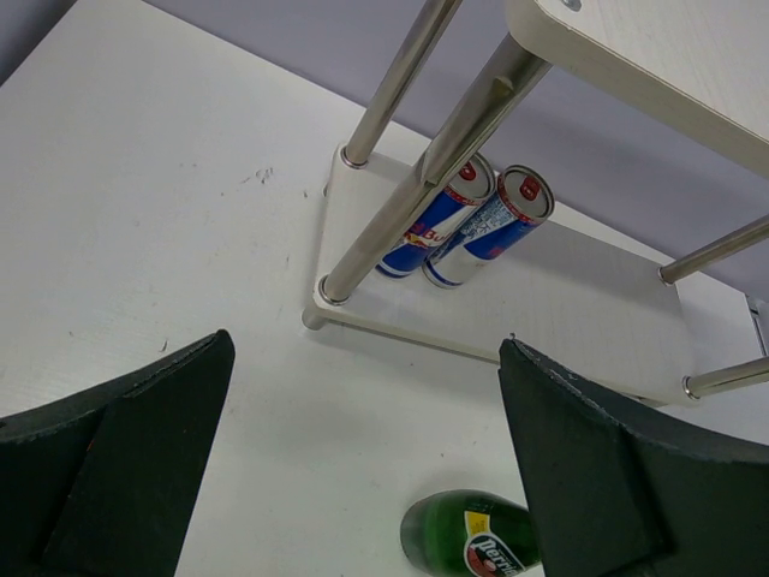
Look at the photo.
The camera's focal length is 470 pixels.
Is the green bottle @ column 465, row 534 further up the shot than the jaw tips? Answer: no
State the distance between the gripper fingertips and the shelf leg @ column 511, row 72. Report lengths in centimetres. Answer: 14.9 cm
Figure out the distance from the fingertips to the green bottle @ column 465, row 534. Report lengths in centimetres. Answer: 25.6 cm
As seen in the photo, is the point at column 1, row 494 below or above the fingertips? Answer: below
